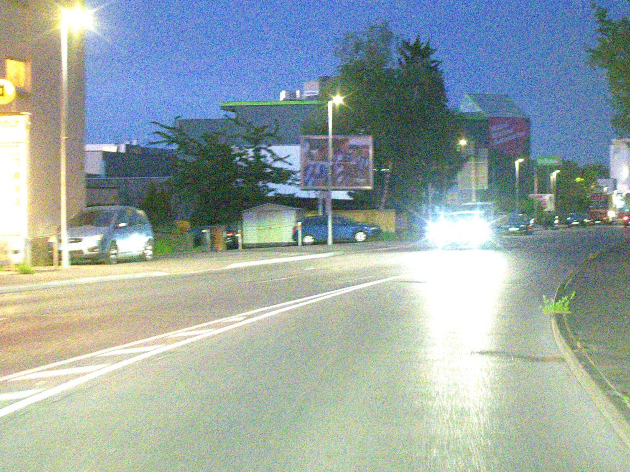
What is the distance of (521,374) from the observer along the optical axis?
1304 cm

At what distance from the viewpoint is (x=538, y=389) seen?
11751 millimetres

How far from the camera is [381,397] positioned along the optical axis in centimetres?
1118

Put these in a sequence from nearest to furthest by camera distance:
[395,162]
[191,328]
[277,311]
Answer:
[191,328], [277,311], [395,162]

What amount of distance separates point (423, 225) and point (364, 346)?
200ft

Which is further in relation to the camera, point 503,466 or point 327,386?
point 327,386

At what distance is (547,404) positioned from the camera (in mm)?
10974

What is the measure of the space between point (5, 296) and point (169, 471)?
16.0m

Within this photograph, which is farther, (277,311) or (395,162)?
(395,162)

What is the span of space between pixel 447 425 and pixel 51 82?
3944cm

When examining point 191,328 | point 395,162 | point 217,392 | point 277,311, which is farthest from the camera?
point 395,162

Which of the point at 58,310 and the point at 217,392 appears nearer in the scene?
the point at 217,392

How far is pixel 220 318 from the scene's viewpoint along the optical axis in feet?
61.2

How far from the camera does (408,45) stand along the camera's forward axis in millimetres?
79656

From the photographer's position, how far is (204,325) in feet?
58.0

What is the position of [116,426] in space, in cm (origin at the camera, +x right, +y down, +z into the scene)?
(-132, 126, 953)

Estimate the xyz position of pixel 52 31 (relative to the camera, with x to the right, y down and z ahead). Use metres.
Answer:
(-8.78, -6.77, 47.63)

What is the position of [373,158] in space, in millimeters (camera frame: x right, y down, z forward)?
(2989, -3966, 73784)

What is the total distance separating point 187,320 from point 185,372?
5966 millimetres

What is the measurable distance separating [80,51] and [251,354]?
37152 mm

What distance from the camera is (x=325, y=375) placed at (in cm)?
1265

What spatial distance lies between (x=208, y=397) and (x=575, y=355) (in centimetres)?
499

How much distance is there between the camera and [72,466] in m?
8.12
